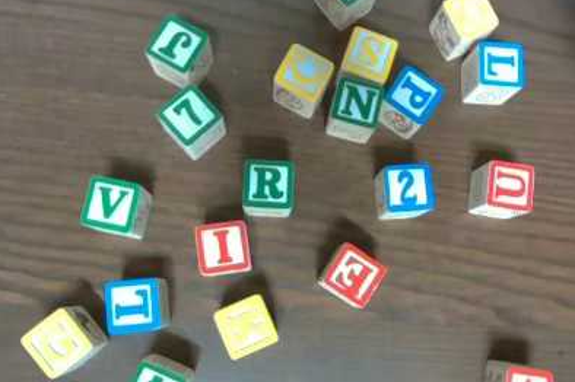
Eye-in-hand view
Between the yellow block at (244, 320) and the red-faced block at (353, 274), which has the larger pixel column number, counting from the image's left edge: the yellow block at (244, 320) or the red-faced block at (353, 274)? the red-faced block
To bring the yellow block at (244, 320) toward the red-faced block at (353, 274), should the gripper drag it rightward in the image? yes
